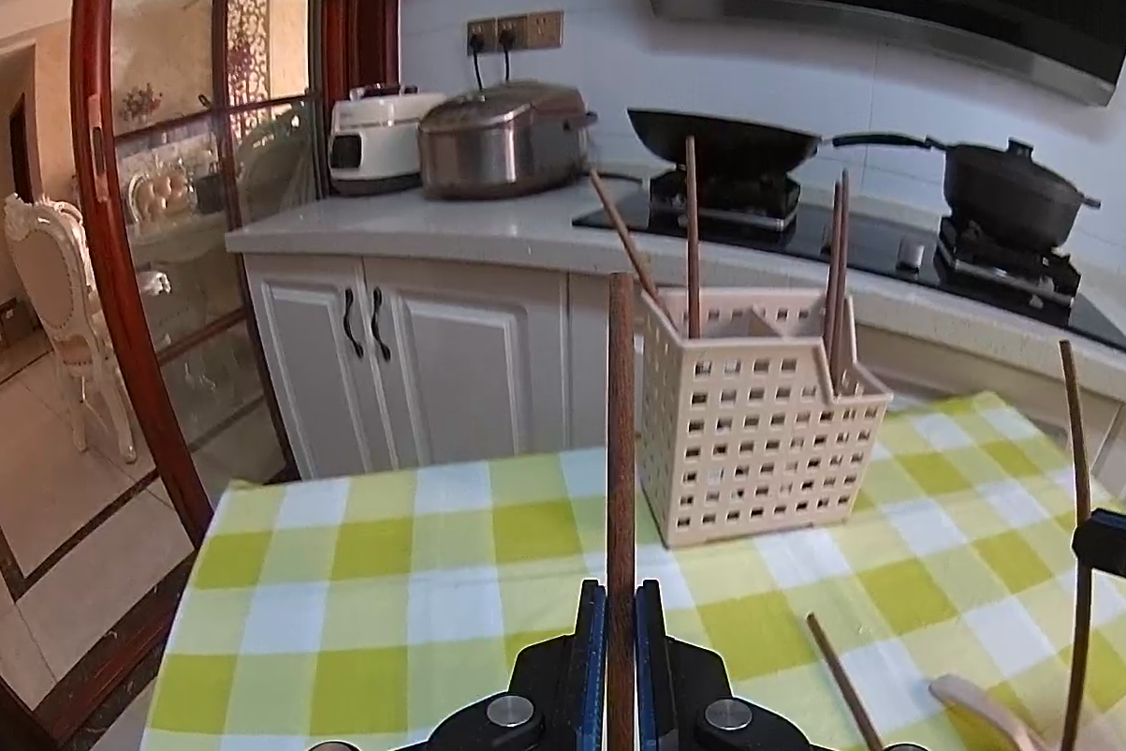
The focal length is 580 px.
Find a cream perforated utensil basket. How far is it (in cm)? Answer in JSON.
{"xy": [751, 443], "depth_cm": 33.6}
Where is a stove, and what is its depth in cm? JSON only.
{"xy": [958, 261], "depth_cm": 69.4}
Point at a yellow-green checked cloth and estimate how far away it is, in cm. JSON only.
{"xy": [361, 608], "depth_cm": 32.0}
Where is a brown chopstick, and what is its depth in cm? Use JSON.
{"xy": [1068, 358], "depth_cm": 17.9}
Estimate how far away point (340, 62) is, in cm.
108.8
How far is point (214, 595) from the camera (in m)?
0.312
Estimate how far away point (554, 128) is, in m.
0.920
